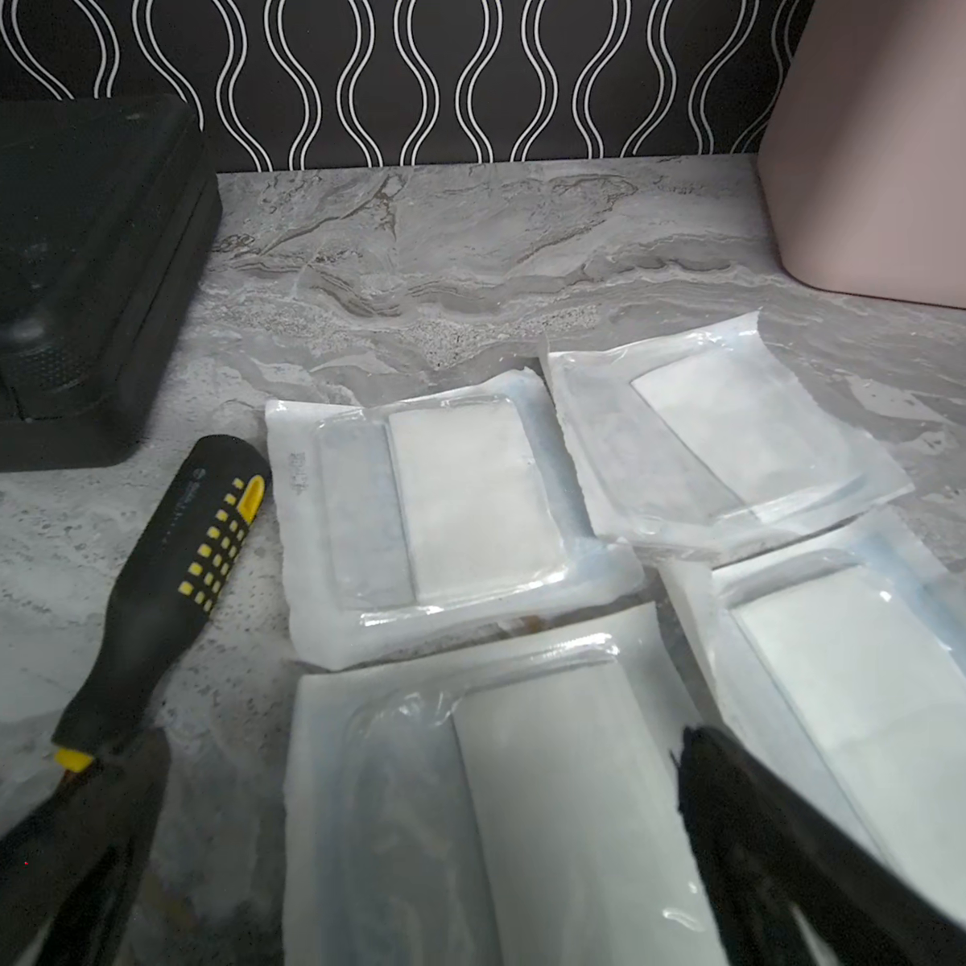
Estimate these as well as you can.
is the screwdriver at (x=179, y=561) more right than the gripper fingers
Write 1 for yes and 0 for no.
0
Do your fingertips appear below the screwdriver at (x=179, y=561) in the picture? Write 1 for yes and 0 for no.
1.
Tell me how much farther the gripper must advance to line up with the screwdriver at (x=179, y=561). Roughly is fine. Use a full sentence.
The fingertips would come level with the screwdriver at (x=179, y=561) after a forward move of 6 centimetres.
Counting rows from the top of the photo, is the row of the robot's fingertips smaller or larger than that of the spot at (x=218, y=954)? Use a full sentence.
The row number is smaller for the robot's fingertips.
